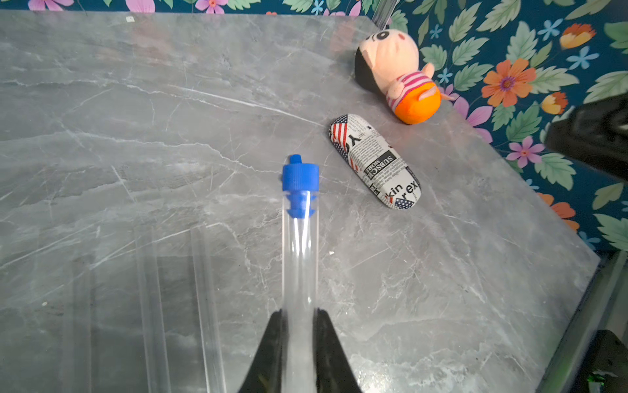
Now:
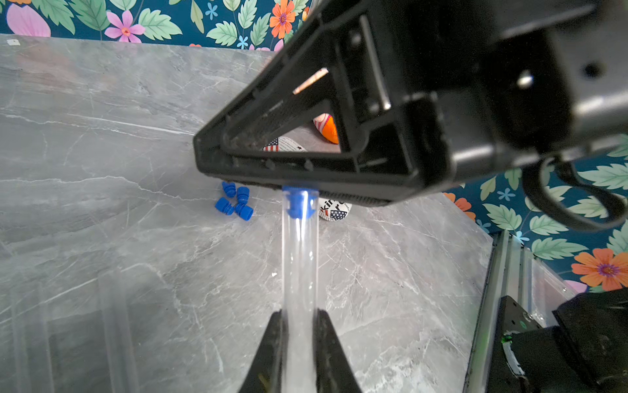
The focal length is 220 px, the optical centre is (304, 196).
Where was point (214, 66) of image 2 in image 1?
[287, 35]
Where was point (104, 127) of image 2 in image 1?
[194, 98]
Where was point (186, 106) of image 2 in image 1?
[261, 78]
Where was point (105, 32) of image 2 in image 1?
[195, 5]
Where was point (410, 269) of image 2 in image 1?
[478, 274]
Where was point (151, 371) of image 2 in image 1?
[227, 314]
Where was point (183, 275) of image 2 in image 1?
[253, 239]
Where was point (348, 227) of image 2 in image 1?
[412, 217]
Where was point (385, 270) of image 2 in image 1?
[448, 270]
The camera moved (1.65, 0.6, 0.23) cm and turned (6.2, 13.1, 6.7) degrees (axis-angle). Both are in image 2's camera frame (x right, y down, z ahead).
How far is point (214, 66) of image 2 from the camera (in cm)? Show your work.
In image 1: (287, 35)
Lens distortion: small, but non-square pixels can throw off triangulation
Depth by eye ≈ 45.9 cm
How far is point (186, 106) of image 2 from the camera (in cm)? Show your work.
In image 1: (261, 78)
Lens distortion: small, but non-square pixels can throw off triangulation
Depth by eye ≈ 35.8 cm
